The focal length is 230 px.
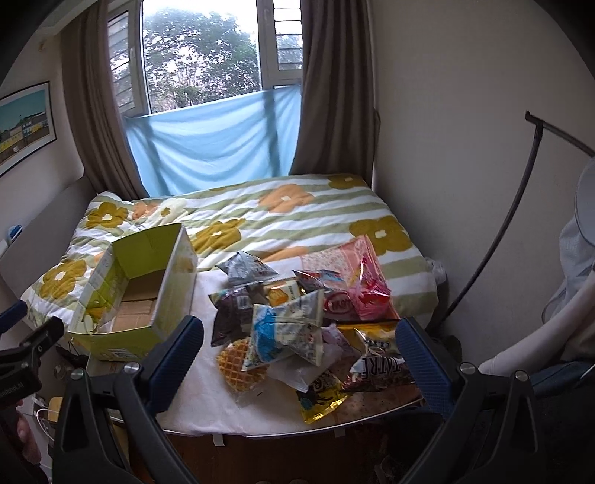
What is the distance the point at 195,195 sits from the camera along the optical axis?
49.47 inches

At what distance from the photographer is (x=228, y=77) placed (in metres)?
1.155

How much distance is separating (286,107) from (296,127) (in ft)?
0.549

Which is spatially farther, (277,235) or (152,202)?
(152,202)

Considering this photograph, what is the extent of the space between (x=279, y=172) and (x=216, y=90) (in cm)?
78.9

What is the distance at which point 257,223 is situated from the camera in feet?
3.375

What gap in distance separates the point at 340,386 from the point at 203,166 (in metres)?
1.644

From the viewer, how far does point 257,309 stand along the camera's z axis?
35.7 centimetres

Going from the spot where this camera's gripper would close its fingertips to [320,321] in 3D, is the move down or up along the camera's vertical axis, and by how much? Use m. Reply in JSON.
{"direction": "down", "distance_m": 0.063}

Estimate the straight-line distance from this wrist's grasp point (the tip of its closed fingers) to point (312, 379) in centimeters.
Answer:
20.0

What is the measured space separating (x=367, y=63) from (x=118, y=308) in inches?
65.40

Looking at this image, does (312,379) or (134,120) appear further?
(134,120)

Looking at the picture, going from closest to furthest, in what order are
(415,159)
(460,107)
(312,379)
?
(312,379), (460,107), (415,159)

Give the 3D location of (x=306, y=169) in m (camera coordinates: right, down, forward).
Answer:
(0.056, -0.564, 1.470)

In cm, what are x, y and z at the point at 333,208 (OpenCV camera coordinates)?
(17.0, -21.8, 108.4)

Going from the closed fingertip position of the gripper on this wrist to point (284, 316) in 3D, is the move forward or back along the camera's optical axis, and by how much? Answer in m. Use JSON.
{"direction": "forward", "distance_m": 0.185}

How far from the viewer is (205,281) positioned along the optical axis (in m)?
0.520

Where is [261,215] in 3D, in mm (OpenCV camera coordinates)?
(-175, -183, 1079)

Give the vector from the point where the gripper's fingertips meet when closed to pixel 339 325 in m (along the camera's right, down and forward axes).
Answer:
(0.064, 0.076, 0.215)

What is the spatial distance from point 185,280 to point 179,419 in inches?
11.13

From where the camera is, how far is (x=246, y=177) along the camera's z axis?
160.9cm

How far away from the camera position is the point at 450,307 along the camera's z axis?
1.977ft

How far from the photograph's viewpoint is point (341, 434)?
72.4cm

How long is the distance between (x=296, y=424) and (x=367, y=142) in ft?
4.898

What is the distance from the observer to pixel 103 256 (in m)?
0.428

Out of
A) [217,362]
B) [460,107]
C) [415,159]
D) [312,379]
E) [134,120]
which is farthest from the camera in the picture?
[134,120]
